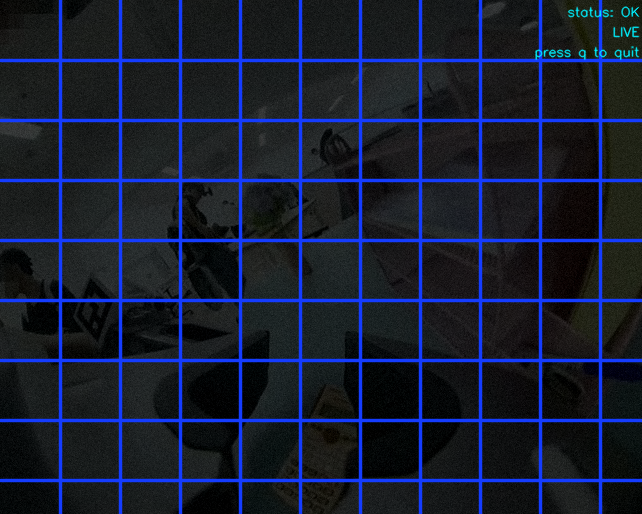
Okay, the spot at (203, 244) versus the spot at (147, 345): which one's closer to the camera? spot at (147, 345)
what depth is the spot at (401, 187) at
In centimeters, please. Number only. 82.3
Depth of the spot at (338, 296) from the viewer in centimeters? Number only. 42.1
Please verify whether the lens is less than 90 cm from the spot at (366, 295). Yes.
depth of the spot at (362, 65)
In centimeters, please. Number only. 211.5
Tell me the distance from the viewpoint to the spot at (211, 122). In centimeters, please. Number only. 186.1
